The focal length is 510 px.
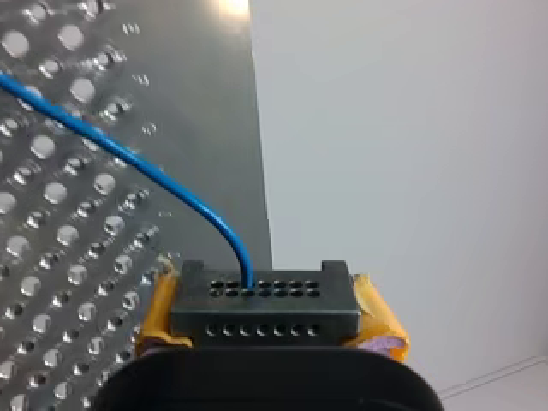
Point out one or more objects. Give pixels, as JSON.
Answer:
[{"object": "thin blue cable", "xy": [86, 132]}]

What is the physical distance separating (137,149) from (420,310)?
3.717 feet

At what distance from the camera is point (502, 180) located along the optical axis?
3.914ft

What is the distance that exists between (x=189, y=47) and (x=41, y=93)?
6.1 cm

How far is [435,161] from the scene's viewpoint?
3.621 ft

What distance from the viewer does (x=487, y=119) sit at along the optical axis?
111.7cm

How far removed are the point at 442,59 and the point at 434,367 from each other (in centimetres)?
76.8

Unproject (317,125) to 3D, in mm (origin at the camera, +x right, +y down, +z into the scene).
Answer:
(81, -149, 972)

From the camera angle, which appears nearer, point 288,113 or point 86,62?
point 86,62

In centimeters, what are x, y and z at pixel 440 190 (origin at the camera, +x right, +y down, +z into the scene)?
(36.2, -3.1, 113.6)

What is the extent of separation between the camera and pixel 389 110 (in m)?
1.014

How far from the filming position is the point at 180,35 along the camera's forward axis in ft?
0.692

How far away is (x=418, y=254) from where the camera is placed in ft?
3.859

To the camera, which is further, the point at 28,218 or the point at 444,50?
the point at 444,50

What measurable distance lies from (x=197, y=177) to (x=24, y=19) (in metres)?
0.091

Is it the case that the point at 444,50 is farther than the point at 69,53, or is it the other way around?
the point at 444,50

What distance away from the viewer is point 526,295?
4.448 ft

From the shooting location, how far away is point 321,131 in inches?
38.53
